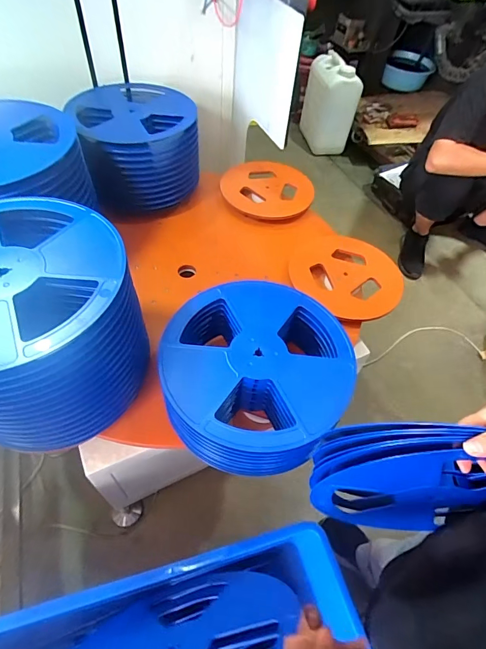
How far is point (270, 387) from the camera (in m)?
0.62
